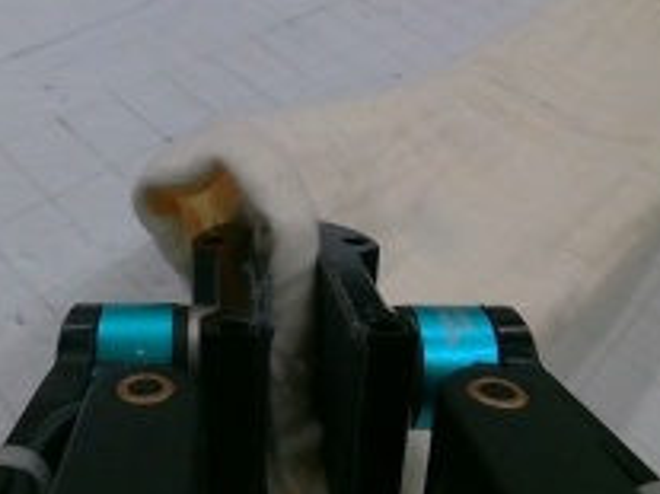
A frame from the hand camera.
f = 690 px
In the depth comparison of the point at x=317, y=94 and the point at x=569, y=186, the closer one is the point at x=569, y=186.
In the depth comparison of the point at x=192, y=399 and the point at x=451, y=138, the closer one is the point at x=192, y=399.
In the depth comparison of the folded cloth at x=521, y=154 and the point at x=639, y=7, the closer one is the folded cloth at x=521, y=154.
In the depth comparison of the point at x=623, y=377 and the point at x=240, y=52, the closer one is the point at x=623, y=377.
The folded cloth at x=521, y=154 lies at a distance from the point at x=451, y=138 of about 2 cm.
